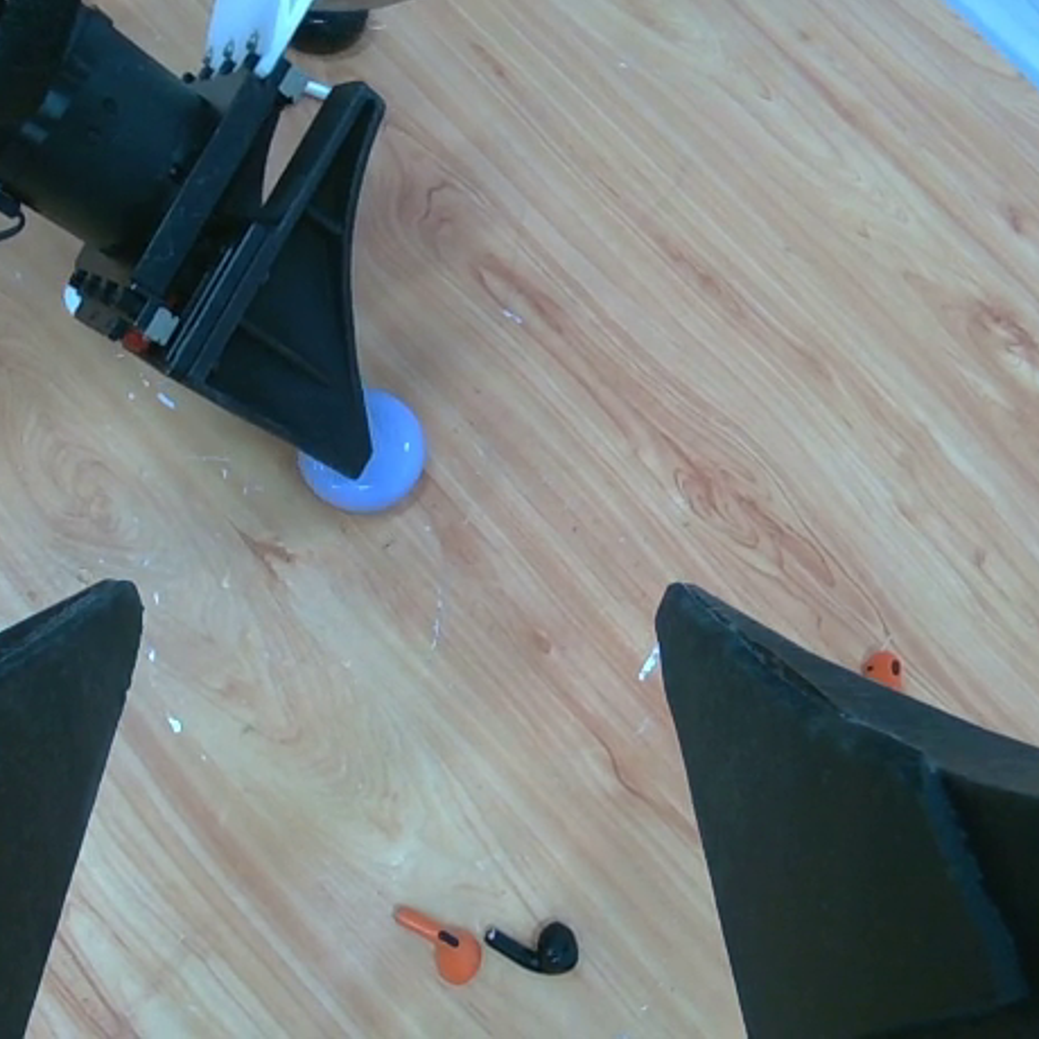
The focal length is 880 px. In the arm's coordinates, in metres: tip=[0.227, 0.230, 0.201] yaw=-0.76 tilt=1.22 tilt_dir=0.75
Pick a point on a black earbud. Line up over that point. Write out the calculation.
Black earbud: at (559, 954)
Where the gripper would land: (321, 713)
Offset right in the picture ≈ 0.086 m
Offset up in the picture ≈ -0.081 m
Picture right, in the arm's axes = (cos(yaw), sin(yaw)) = (cos(-0.76), sin(-0.76)) = (0.725, -0.689)
Picture up, in the arm's axes = (-sin(yaw), cos(yaw)) = (0.689, 0.725)
Move = offset right × picture right + offset up × picture up = 0.086 × (0.725, -0.689) + (-0.081) × (0.689, 0.725) = (0.007, -0.118) m
New position = tip + move = (0.227, 0.230) + (0.007, -0.118) = (0.234, 0.112) m
Length of the move = √(0.007² + (-0.118)²) = 0.118 m
Lined up before the move (within 0.02 m)? 0.118 ≥ 0.02, so no
